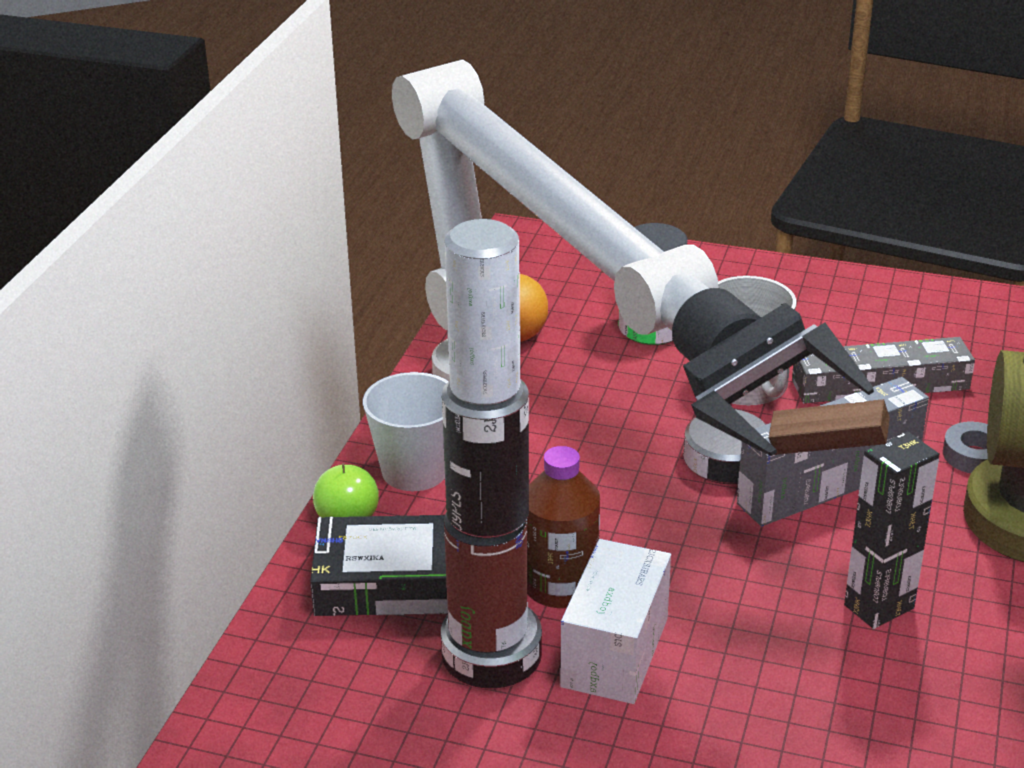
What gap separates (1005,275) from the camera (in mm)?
2604

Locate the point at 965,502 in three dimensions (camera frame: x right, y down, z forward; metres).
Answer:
(0.424, 0.111, 1.592)

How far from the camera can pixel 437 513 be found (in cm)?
161.3

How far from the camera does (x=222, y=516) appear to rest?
195.6 cm

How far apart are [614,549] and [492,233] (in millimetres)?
356

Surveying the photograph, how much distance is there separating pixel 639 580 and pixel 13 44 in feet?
5.455

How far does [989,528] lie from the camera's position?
61.01 inches

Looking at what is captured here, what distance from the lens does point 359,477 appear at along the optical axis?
1572 millimetres

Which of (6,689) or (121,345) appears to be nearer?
(6,689)

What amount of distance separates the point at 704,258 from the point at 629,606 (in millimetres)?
313

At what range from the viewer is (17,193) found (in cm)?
278.7

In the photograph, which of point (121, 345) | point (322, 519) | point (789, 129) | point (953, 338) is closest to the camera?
point (322, 519)

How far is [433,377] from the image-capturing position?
64.95 inches

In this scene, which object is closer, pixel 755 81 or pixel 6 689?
pixel 6 689

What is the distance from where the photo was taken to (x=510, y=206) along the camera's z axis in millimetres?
3722

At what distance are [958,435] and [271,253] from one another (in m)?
0.803

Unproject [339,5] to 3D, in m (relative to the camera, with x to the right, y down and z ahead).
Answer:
(-0.475, -1.041, 4.685)
